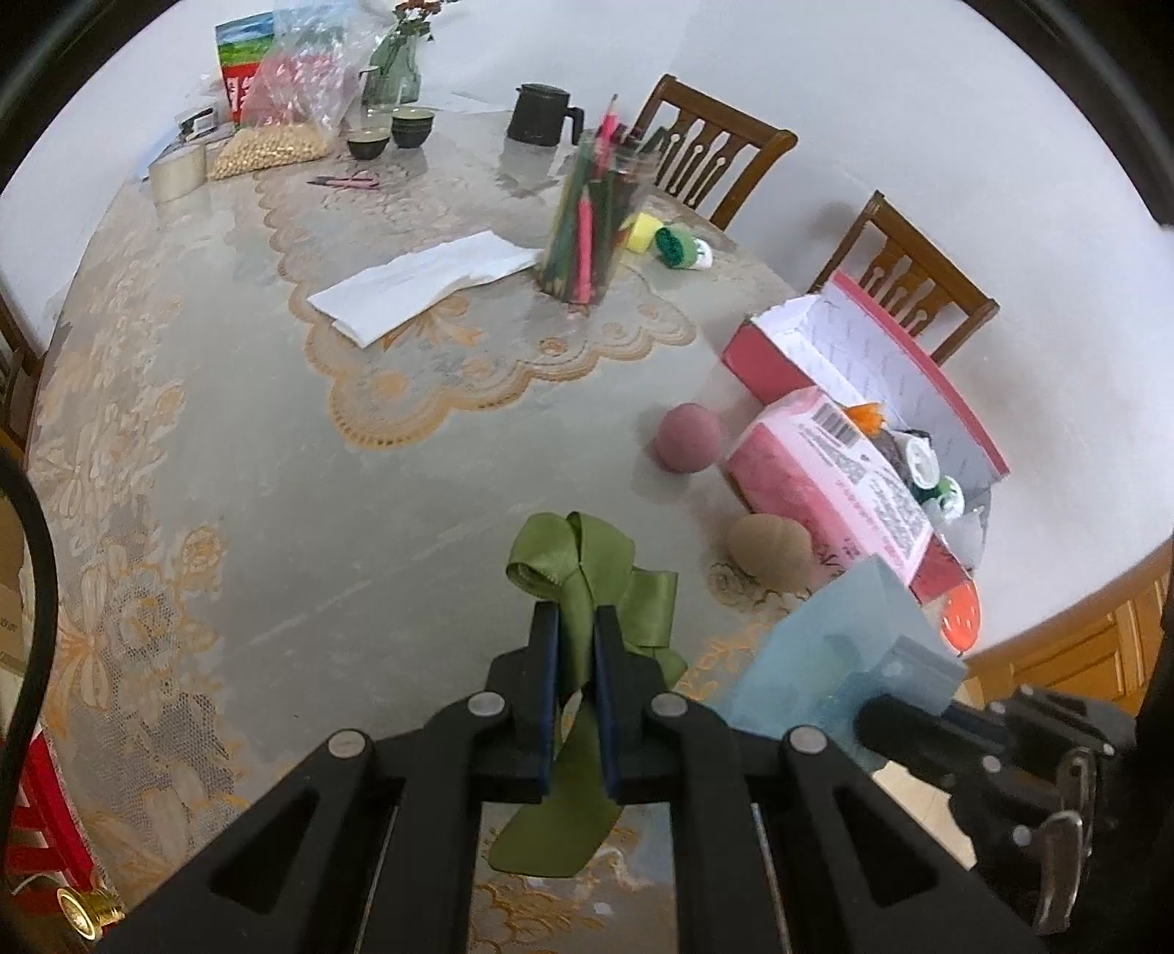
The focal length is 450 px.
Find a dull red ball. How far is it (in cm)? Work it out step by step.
Location: (690, 435)
Edges: (656, 433), (722, 444)
Apparent size = sqrt((722 - 656)**2 + (444 - 433)**2) = 67 px
True size ~ 3.9 cm
Distance = focal length * true size / apparent size = 450 * 3.9 / 67 = 26.2 cm
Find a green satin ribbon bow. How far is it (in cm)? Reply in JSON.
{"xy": [577, 561], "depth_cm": 12.4}
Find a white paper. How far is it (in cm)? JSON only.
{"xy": [376, 299], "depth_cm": 26.9}
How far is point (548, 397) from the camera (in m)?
0.276
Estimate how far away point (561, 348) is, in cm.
30.3
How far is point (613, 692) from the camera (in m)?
0.084
